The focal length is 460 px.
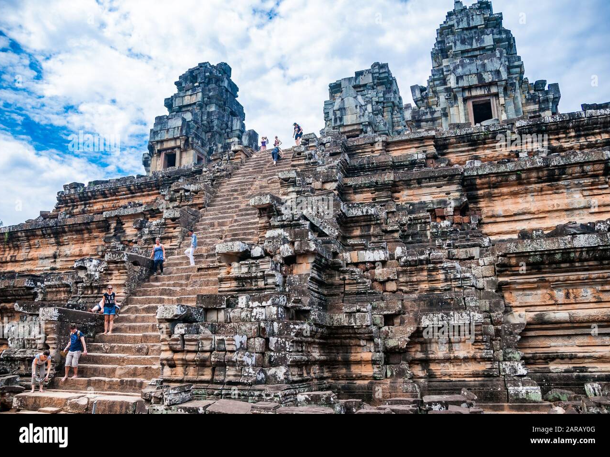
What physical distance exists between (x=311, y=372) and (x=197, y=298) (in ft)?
6.55

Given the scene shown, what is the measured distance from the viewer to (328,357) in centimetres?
701

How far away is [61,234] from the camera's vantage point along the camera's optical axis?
1623 cm

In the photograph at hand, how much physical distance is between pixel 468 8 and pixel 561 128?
12161 mm

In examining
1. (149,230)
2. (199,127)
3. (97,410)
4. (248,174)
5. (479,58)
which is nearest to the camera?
(97,410)

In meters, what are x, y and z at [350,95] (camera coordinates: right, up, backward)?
(2.15, 6.26, -21.47)

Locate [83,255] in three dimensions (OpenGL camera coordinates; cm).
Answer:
(-765, -95, -1582)

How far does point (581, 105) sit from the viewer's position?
1591 cm

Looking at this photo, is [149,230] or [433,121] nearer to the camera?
[149,230]

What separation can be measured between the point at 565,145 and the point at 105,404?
487 inches

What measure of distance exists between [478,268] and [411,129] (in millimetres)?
14678

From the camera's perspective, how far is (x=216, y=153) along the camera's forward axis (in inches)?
775

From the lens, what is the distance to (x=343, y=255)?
796 centimetres

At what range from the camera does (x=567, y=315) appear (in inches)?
286

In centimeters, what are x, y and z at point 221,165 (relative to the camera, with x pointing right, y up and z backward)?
(-305, 230, -1669)

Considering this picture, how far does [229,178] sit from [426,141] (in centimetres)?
643

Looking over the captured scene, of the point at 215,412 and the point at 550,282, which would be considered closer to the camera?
the point at 215,412

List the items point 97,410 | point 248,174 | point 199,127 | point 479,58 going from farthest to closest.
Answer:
point 199,127 > point 479,58 > point 248,174 > point 97,410

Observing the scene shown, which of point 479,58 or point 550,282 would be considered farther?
point 479,58

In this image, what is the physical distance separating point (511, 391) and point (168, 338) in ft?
16.1

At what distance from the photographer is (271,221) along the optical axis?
803 centimetres

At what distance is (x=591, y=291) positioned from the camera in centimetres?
736

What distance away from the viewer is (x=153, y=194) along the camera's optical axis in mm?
18701
